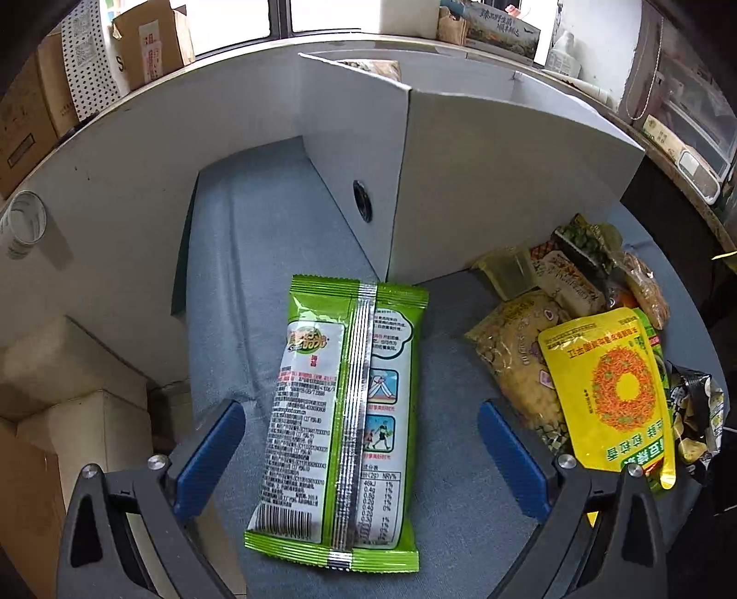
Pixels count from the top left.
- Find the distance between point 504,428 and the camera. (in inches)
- About 3.4 in.
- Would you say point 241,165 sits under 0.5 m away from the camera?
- Yep.
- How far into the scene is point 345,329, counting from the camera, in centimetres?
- It's about 14.0 cm away.
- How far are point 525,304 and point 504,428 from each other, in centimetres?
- Looks like 9.7 cm.
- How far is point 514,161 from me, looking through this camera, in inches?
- Approximately 4.4 in.
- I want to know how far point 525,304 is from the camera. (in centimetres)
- Roughly 15.4 cm.
